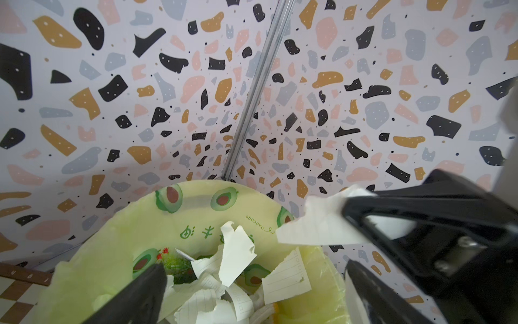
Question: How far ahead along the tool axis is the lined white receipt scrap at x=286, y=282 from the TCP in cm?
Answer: 9.2 cm

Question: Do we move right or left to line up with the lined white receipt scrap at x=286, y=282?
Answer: right

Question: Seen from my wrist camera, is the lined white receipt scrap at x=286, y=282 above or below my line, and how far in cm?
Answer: down 15.2 cm

